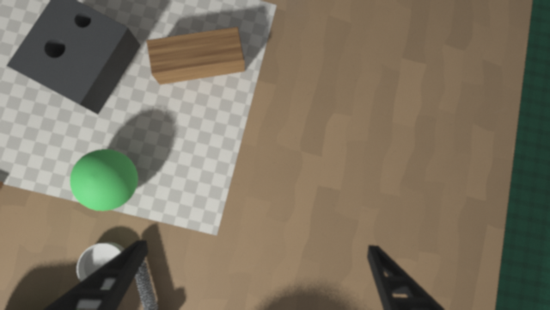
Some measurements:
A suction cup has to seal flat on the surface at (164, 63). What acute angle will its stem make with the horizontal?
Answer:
90°
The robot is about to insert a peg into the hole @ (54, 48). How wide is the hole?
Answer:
2.2 cm
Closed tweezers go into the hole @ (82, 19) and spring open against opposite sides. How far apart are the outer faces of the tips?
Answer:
1.8 cm
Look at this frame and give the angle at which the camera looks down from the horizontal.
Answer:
82°
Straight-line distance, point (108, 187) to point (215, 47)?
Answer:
19.0 cm
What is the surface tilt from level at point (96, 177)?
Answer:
8°
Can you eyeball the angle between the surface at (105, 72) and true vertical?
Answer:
1°
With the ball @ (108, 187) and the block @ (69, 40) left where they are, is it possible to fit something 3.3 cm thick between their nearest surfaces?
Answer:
yes
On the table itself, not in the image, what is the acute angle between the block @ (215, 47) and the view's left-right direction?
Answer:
11°
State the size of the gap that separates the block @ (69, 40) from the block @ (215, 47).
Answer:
2.0 cm
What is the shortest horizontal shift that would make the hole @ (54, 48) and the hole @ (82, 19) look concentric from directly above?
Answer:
4.3 cm
